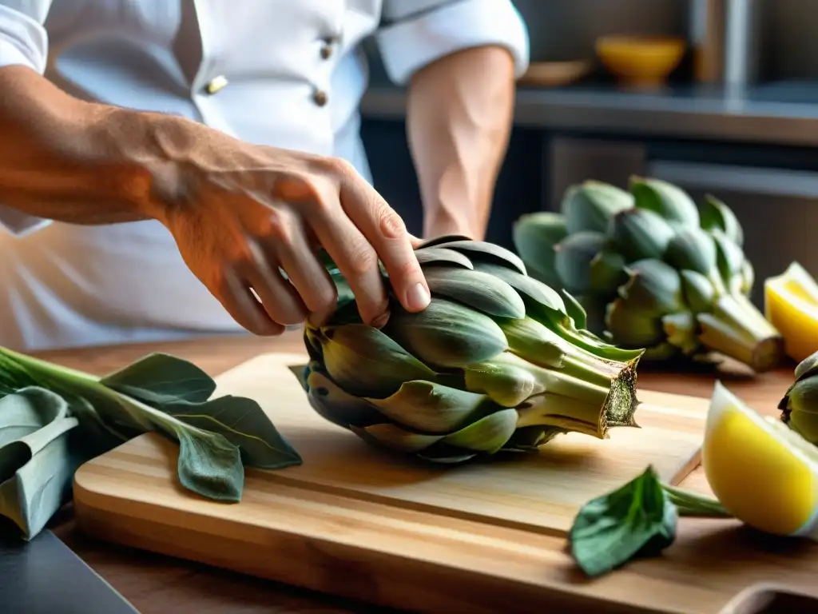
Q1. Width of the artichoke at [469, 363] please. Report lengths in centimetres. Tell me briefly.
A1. My estimate is 10 cm.

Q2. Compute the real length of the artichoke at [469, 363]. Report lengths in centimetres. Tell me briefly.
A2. 16 cm, roughly.

